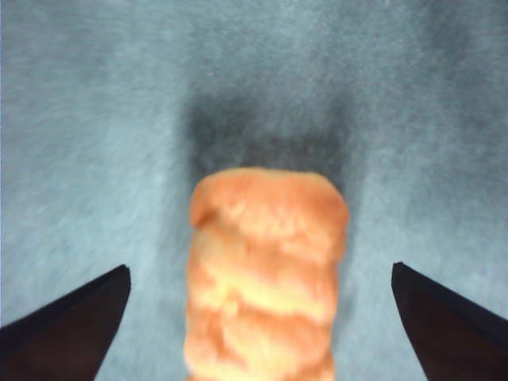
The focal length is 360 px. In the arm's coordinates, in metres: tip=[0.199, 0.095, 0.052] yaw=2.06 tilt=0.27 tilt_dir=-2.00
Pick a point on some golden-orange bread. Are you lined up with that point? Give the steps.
Golden-orange bread: pixel (268, 244)
Where the gripper would land: (263, 275)
Offset right in the picture ≈ 0.002 m
Offset up in the picture ≈ 0.012 m
Picture right, in the arm's axes = (cos(yaw), sin(yaw)) = (cos(2.06), sin(2.06)) = (-0.470, 0.883)
Picture up, in the arm's axes = (-sin(yaw), cos(yaw)) = (-0.883, -0.470)
Move = offset right × picture right + offset up × picture up = 0.002 × (-0.470, 0.883) + 0.012 × (-0.883, -0.470) = (-0.012, -0.004) m
Target = tip + move = (0.199, 0.095) + (-0.012, -0.004) = (0.187, 0.091) m
Distance to move = √((-0.012)² + (-0.004)²) = 0.013 m
Lined up (within 0.02 m)? 0.013 < 0.02, so yes
